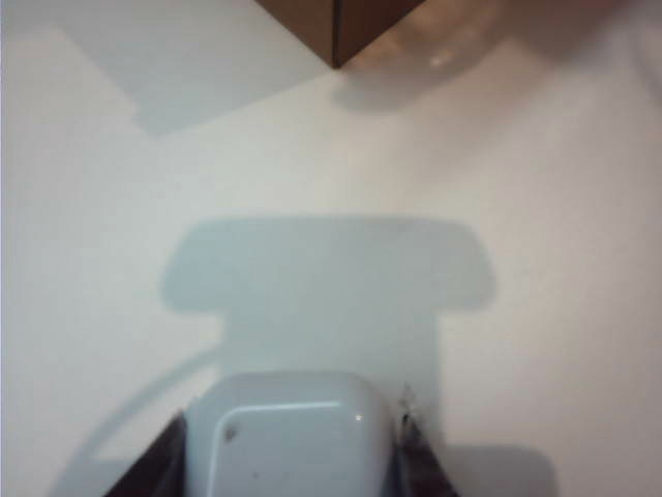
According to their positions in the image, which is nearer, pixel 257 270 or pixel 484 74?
pixel 257 270

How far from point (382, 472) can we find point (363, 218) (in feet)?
0.212

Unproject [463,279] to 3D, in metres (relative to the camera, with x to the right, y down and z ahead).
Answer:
(0.033, 0.008, 0.124)

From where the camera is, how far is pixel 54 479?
0.345 feet

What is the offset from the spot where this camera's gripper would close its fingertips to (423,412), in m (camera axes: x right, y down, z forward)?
(0.029, 0.001, 0.018)

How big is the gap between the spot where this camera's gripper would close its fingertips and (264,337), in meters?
0.029

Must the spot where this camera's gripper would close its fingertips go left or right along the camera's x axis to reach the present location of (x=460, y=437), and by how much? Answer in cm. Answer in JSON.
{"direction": "right", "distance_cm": 3.8}

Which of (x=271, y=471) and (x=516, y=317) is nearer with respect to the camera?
(x=271, y=471)

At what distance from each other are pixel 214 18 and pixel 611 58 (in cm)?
12.5

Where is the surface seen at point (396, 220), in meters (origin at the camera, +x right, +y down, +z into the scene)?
(0.016, -0.008, 0.128)

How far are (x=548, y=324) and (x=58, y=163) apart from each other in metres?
0.137

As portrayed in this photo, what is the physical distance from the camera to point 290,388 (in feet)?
0.316

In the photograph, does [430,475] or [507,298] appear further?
[507,298]

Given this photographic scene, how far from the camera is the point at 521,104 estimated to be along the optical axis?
14.1 cm

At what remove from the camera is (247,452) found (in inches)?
3.39

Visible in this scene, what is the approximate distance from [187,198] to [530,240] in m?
0.093

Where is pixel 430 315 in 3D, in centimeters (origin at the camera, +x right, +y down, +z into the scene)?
(2.3, 1.7, 12.0)

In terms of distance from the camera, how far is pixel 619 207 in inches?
5.21

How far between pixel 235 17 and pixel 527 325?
0.124m

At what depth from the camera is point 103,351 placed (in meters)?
0.114

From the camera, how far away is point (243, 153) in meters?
0.132

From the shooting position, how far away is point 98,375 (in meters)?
0.112

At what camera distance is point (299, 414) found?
0.091 meters

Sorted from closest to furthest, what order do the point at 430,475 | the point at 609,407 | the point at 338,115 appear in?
the point at 430,475 < the point at 609,407 < the point at 338,115

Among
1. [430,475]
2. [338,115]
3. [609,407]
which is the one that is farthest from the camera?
[338,115]

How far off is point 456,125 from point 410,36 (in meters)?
0.034
